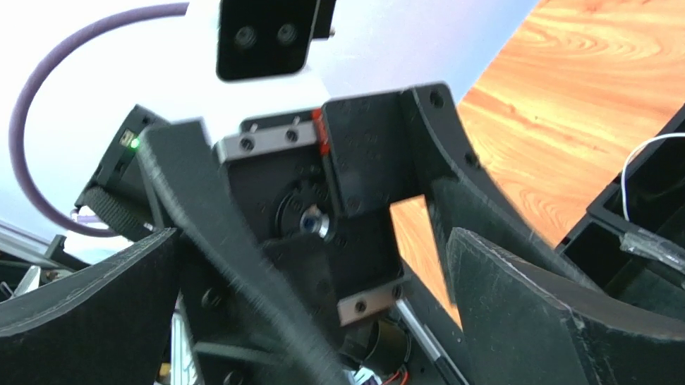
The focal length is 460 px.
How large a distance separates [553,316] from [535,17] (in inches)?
28.76

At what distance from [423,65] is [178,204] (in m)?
0.676

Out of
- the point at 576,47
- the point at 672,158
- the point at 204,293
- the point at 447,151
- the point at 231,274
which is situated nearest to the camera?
the point at 231,274

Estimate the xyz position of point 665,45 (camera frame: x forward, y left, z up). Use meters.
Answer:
(0.514, -0.353, 0.161)

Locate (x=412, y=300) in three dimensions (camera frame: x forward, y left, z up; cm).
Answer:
(62.6, -9.4, -14.6)

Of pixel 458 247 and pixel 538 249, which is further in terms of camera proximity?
pixel 538 249

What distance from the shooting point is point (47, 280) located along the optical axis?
2.114ft

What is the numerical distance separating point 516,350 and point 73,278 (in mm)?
99

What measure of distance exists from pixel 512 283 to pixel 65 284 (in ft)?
0.320

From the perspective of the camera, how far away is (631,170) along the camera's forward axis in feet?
1.257

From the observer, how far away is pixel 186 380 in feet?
3.208

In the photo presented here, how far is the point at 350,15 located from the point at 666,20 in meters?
0.395

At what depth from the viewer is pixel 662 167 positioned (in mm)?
389

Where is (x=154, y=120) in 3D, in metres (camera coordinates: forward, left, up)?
(0.229, 0.097, 0.037)

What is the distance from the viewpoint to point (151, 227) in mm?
234

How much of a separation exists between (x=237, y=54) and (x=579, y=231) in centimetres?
33.6

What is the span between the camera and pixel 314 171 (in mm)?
197

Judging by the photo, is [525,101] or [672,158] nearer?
[672,158]

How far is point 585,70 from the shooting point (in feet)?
1.911

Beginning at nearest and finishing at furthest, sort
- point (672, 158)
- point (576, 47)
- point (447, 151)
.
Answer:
point (447, 151)
point (672, 158)
point (576, 47)

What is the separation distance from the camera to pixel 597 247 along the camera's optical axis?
0.405 meters

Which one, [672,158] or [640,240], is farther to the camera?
[672,158]

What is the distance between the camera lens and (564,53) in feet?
2.045
